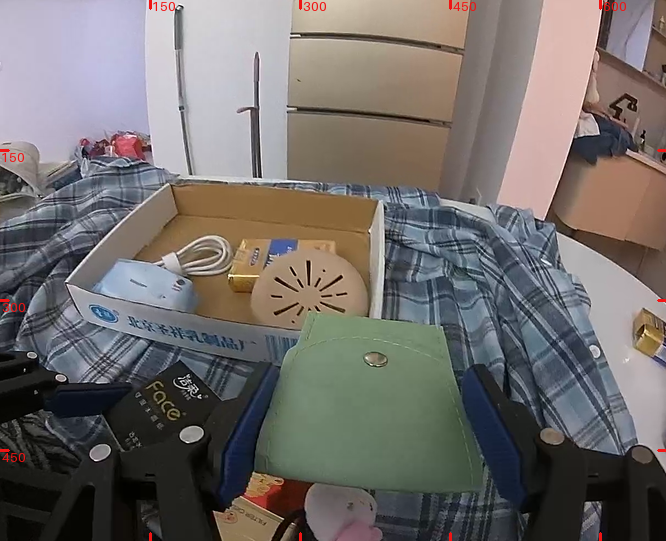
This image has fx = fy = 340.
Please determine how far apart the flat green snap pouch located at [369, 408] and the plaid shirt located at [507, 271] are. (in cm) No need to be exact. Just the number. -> 20
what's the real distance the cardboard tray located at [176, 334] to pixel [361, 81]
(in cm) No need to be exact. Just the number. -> 94
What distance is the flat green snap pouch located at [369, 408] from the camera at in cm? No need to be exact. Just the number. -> 11
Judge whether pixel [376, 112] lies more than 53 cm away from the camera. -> Yes.
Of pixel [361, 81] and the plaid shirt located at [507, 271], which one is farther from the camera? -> pixel [361, 81]
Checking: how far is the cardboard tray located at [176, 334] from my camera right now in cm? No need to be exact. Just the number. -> 21
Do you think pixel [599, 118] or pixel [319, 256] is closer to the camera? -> pixel [319, 256]
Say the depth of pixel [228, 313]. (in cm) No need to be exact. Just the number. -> 25
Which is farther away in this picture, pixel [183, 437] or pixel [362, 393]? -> pixel [362, 393]
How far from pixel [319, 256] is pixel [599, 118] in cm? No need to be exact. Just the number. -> 131
